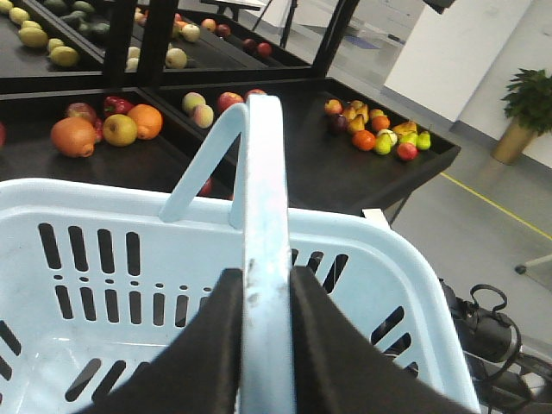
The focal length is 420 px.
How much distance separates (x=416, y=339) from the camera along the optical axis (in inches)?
9.00

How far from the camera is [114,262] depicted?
0.272 metres

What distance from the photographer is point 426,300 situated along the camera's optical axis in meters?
0.236

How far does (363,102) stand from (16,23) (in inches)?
56.39

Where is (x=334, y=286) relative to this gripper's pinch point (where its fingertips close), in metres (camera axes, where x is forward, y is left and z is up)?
(0.185, -0.049, -0.040)

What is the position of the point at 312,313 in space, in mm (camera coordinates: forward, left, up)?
(91, -10, -26)

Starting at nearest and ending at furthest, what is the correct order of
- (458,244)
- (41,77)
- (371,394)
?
1. (371,394)
2. (41,77)
3. (458,244)

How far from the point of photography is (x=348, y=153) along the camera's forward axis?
155.2 centimetres

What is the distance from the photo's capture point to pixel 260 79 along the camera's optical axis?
183.0 cm

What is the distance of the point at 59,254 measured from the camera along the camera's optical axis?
0.872 ft

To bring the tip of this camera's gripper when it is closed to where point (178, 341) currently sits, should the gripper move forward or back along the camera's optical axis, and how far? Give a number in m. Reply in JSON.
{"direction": "back", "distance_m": 0.040}

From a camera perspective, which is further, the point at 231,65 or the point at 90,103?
the point at 231,65

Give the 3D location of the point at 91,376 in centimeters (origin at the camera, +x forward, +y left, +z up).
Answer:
(30.8, 12.4, -13.4)

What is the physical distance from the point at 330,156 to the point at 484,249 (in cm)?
214.0

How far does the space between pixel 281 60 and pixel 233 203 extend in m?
2.114

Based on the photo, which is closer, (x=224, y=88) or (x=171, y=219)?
(x=171, y=219)

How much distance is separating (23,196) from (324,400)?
22.7 centimetres

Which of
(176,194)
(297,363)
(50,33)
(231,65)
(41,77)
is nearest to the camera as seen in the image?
(297,363)

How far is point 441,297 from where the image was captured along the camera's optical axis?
23.4 centimetres

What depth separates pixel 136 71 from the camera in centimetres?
131.4

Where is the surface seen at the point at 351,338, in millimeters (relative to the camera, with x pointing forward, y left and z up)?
(82, -16, -29)

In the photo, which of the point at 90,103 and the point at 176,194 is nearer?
the point at 176,194

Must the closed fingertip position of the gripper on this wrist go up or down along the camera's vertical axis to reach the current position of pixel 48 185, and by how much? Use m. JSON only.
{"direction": "up", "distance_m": 0.032}

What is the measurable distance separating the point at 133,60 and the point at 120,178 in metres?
0.577

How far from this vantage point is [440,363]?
0.707 ft

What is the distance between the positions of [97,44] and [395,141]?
3.920 ft

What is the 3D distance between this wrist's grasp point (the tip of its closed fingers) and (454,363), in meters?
0.140
